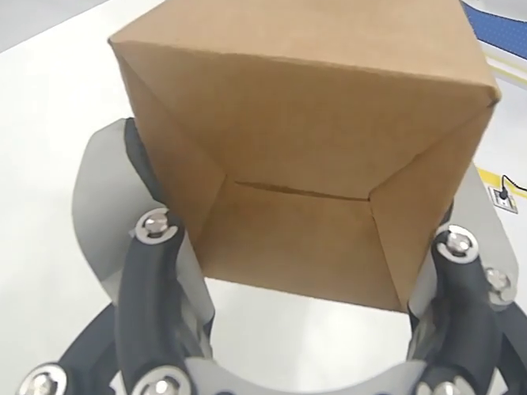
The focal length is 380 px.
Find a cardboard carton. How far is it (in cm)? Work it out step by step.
Position in the image: (312, 111)
Edges: (130, 99), (472, 156)
Size in the image = √((472 − 130)² + (156 − 99)²) = 347 px
True size ≈ 8.2 cm
Depth = focal length × true size ÷ size in the image = 380 × 8.2 ÷ 347 = 9.0 cm
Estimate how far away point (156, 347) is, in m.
0.068
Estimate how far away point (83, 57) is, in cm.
45.5
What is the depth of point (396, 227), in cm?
10.8
